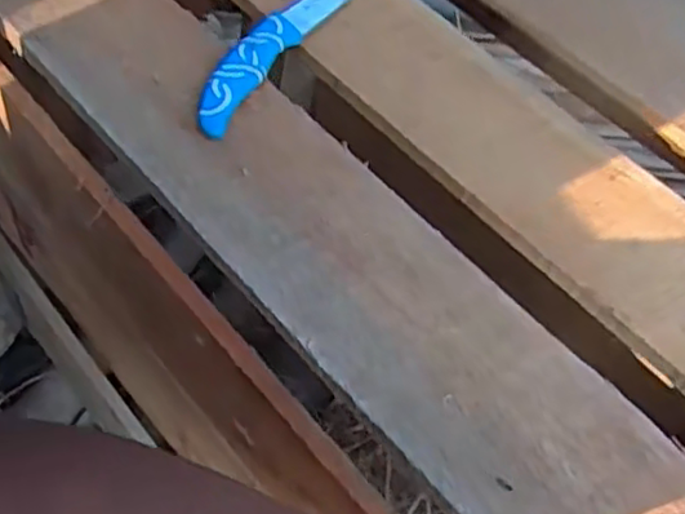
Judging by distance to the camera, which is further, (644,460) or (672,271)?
(672,271)

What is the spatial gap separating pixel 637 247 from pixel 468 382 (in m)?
0.123

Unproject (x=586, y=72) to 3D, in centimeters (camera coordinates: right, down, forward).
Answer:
(14.4, -10.9, 48.6)

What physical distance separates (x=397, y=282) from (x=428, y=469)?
84 millimetres

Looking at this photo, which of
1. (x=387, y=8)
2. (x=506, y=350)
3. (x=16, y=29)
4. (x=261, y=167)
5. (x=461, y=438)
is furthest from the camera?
(x=387, y=8)

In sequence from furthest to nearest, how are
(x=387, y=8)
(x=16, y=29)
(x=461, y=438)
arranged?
(x=387, y=8) → (x=16, y=29) → (x=461, y=438)

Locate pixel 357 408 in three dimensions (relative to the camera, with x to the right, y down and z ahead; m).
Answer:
(0.006, 0.057, 0.305)

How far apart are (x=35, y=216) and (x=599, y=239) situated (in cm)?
33.4

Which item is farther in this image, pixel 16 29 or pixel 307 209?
pixel 16 29

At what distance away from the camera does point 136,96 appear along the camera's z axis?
0.389 metres

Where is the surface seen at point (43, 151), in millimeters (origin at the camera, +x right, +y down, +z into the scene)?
(-147, -52, 402)

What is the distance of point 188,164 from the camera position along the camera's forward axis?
14.32 inches

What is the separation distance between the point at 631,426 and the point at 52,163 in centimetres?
28.8

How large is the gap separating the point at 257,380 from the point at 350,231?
0.076m

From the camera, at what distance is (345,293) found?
13.11 inches

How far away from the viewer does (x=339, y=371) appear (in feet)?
1.022

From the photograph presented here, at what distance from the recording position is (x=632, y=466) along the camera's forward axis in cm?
30.1

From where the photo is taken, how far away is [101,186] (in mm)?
379

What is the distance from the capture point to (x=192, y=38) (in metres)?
0.420

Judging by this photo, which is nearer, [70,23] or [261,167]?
[261,167]

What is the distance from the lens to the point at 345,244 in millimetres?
349

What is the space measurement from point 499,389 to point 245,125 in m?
0.169

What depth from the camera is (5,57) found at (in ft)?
1.366
